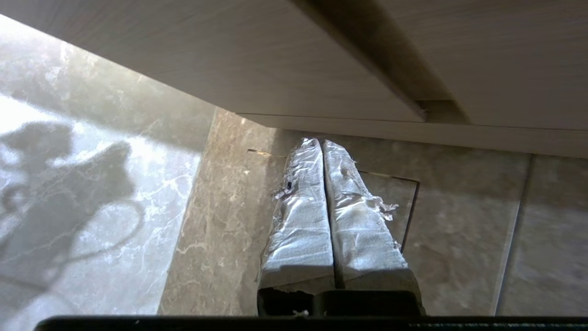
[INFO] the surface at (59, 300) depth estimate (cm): 44.4
